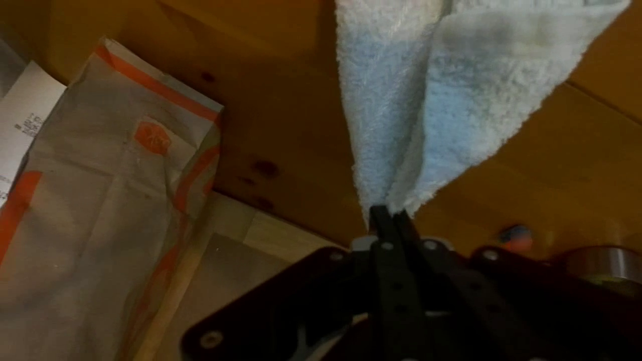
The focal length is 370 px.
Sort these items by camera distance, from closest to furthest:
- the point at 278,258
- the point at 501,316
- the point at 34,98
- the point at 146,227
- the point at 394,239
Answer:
the point at 501,316 → the point at 394,239 → the point at 146,227 → the point at 34,98 → the point at 278,258

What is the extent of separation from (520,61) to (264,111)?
19.2cm

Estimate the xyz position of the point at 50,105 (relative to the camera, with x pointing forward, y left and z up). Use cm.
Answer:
(31.9, 23.4, 6.7)

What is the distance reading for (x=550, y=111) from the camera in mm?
219

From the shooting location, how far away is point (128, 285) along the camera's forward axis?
21.6cm

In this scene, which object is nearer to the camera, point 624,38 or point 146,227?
point 624,38

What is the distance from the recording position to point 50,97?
320mm

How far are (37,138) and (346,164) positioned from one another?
0.215 m

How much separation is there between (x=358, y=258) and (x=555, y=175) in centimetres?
20.3

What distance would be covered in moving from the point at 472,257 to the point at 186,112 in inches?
9.00

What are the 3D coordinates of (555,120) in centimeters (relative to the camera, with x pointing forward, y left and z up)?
(22.3, -14.1, 3.8)

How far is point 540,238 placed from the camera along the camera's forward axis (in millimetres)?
326

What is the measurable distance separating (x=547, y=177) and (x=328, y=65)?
0.174 meters

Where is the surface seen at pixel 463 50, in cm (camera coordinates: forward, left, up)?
(14.5, -5.6, 5.2)

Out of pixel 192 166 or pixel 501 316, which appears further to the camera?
pixel 192 166

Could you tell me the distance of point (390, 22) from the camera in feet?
0.502

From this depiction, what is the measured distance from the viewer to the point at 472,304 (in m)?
0.090

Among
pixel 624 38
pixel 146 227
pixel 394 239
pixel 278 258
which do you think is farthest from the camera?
pixel 278 258

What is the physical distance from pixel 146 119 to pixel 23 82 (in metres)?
0.146

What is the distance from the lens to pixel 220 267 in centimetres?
39.3

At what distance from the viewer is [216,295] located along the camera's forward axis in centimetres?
38.2

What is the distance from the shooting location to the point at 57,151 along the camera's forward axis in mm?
221

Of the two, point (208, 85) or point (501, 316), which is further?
point (208, 85)
